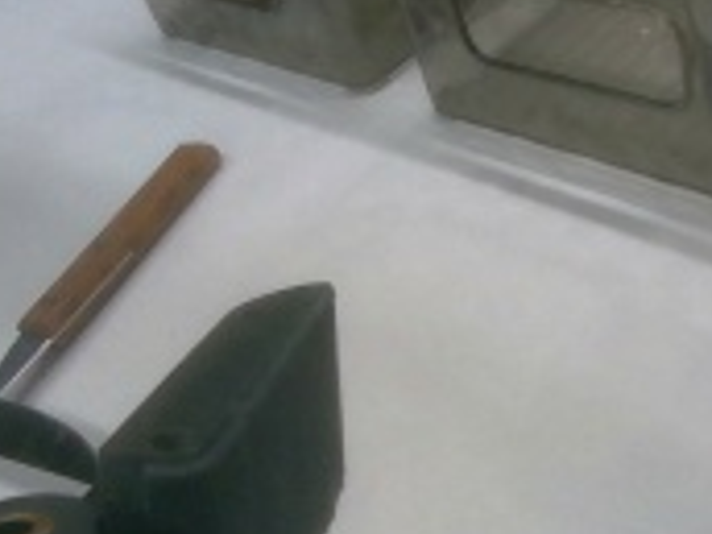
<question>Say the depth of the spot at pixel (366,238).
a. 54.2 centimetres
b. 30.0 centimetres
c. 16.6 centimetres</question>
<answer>b.</answer>
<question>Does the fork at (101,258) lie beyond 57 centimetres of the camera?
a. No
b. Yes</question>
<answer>a.</answer>
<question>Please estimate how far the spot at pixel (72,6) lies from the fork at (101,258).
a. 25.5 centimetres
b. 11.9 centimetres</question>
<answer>a.</answer>
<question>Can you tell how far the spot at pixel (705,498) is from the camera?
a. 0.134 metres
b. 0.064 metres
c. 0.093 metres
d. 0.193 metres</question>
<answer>d.</answer>
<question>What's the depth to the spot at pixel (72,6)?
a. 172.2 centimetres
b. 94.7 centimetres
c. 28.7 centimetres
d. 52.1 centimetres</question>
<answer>d.</answer>
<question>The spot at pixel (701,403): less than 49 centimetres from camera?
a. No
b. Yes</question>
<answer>b.</answer>
